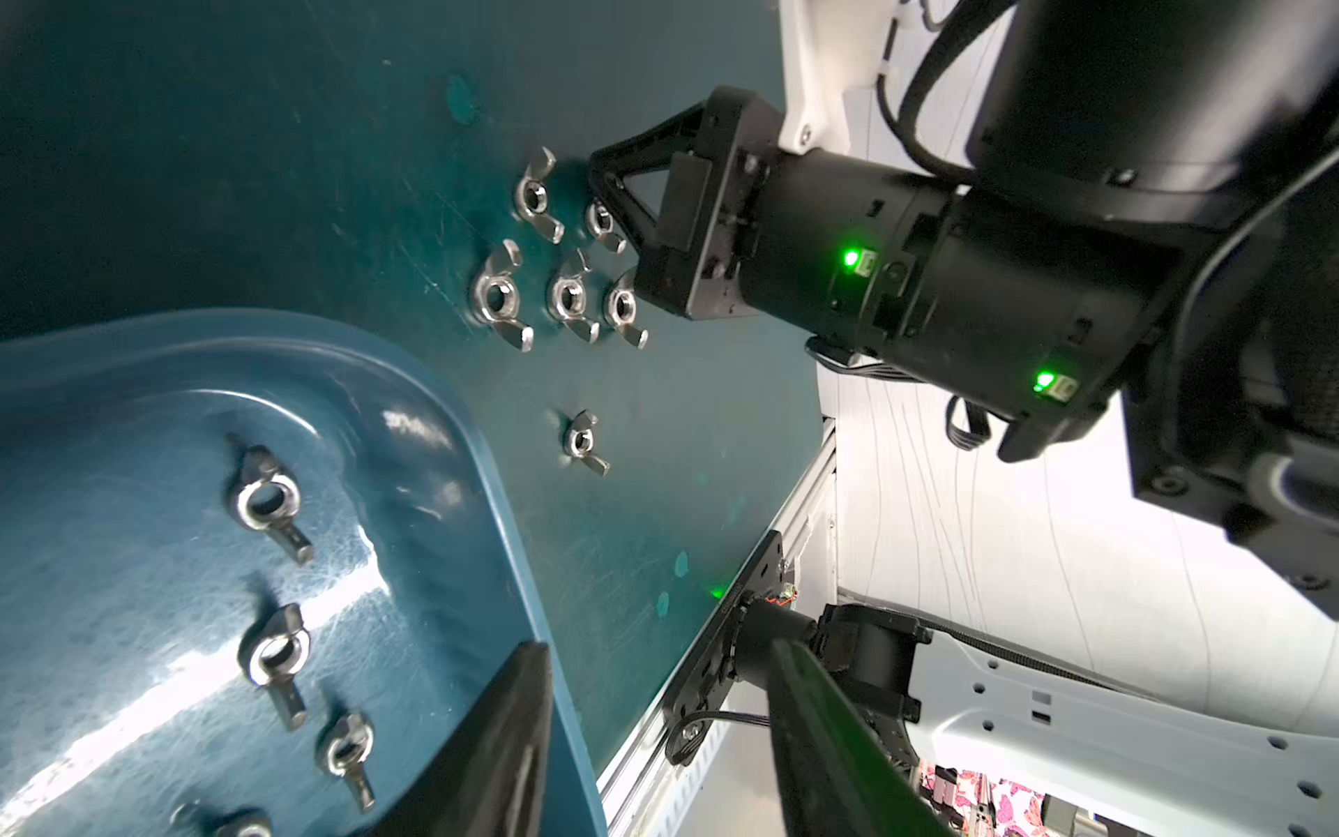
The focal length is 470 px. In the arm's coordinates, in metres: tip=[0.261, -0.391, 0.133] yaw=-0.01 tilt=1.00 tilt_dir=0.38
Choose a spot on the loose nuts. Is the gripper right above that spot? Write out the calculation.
Loose nuts: at (499, 293)
Where the gripper would land: (425, 554)
Gap right in the image: about 0.050 m
Gap up in the image: about 0.080 m
Image right, in the arm's axes = (cos(yaw), sin(yaw)) = (cos(-0.01), sin(-0.01)) = (1.000, -0.010)
Image up, in the arm's axes = (-sin(yaw), cos(yaw)) = (0.010, 1.000)
Move = gap right * image right + gap up * image up = 0.050 * (1.000, -0.010) + 0.080 * (0.010, 1.000) = (0.051, 0.080) m
New position = tip + move = (0.261, -0.391) + (0.051, 0.080) = (0.312, -0.311) m
Length of the move = sqrt(0.051^2 + 0.080^2) = 0.095 m
Lined up (within 0.02 m)? 0.095 >= 0.02, so no
